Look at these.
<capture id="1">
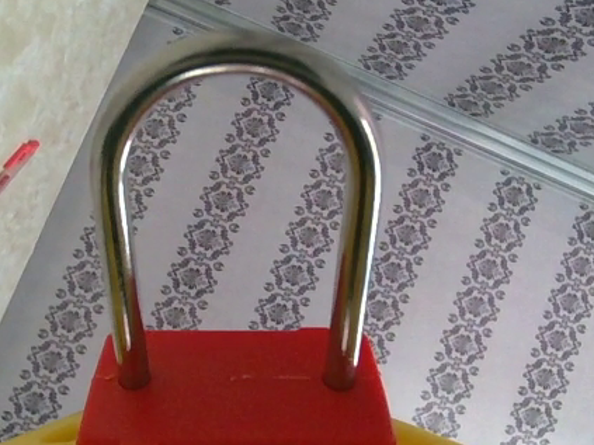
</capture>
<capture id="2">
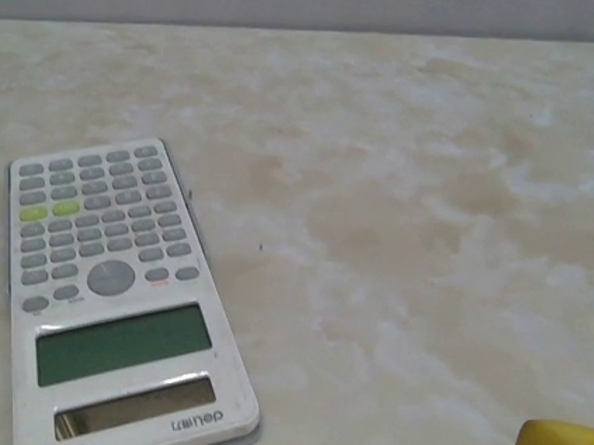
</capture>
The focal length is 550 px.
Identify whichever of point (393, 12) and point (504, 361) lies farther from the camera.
point (393, 12)
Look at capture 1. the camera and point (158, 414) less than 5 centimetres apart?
Nope.
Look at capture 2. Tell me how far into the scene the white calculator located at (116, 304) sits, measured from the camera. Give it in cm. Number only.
20.0
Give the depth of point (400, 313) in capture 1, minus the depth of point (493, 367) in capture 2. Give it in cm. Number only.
60.7
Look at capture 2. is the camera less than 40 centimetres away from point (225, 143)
Yep.
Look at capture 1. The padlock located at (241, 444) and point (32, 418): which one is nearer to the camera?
padlock located at (241, 444)
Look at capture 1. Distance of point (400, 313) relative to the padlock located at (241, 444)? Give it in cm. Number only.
77.0
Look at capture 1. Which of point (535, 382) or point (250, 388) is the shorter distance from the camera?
point (250, 388)
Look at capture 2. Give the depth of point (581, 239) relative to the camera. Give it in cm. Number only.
27.5
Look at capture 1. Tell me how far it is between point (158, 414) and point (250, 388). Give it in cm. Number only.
1.5
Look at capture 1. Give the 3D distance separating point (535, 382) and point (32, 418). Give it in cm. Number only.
72.0
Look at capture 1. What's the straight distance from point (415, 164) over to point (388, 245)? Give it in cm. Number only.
13.1
